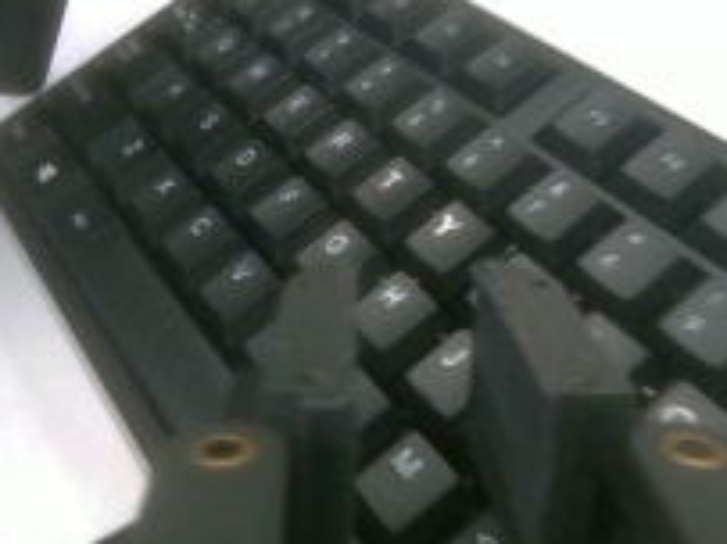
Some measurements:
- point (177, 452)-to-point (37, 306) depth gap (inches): 5
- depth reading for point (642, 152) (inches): 6
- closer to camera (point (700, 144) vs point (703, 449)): point (703, 449)
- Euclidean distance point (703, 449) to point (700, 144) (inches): 4
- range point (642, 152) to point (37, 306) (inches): 6
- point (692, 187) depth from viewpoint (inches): 6
